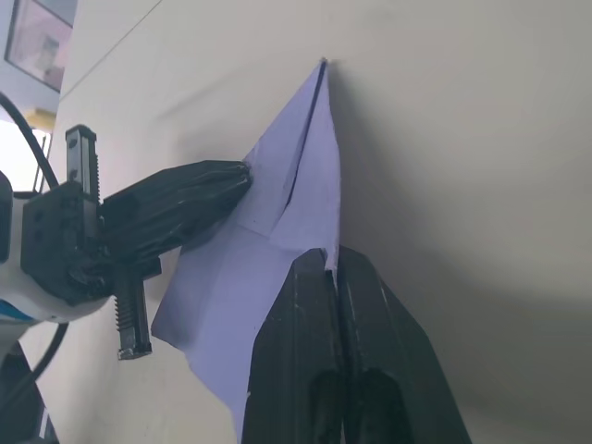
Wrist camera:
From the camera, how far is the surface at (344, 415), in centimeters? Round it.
6 centimeters, roughly.
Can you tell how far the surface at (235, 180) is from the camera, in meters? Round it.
0.16 meters or so.
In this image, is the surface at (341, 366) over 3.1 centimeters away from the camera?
Yep.
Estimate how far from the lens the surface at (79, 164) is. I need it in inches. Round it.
Maybe 7 inches.
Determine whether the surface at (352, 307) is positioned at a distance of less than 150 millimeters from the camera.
Yep.
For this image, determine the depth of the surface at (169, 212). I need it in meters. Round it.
It's roughly 0.16 meters from the lens.
